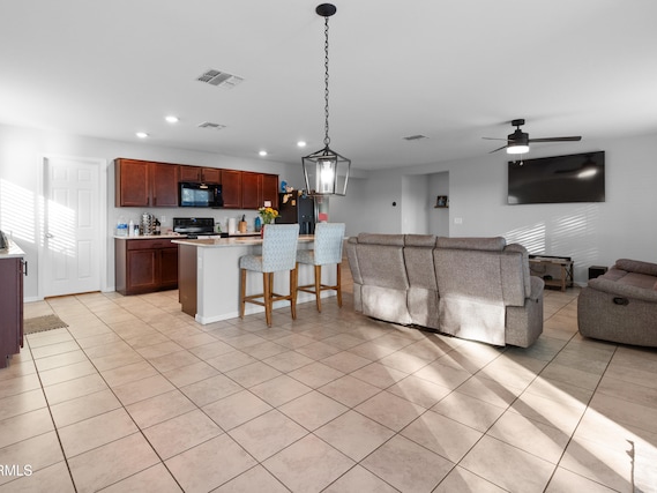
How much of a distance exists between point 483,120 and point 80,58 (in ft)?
14.7

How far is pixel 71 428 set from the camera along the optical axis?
1.98 m

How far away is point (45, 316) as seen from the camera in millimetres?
4275

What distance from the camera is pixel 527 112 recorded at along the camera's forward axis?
4557 mm

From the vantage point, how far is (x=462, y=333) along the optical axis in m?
3.45

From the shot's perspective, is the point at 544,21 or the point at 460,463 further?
the point at 544,21

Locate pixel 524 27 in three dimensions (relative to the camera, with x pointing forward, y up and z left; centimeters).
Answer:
(257, 151, -135)

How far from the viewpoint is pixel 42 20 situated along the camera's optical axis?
2381mm

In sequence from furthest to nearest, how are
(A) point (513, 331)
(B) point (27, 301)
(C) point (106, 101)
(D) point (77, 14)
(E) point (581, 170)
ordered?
1. (E) point (581, 170)
2. (B) point (27, 301)
3. (C) point (106, 101)
4. (A) point (513, 331)
5. (D) point (77, 14)

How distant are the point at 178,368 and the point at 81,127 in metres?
4.05

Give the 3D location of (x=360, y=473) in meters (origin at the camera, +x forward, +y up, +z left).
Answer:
(1.67, -1.03, -0.14)

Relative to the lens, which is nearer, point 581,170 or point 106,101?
point 106,101

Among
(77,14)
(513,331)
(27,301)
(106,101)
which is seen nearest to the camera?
(77,14)

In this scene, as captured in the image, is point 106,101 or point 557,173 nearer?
point 106,101

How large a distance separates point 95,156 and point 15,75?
2511 millimetres

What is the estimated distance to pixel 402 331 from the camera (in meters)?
3.80

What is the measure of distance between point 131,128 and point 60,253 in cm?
218

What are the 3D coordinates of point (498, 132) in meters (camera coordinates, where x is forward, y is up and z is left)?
(5.50, 1.69, -2.50)

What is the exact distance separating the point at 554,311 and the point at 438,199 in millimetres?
5006

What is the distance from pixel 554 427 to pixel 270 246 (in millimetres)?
2804

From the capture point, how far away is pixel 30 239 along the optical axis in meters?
5.10

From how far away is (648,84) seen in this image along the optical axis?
3702 millimetres

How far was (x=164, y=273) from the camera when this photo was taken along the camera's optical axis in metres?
5.83
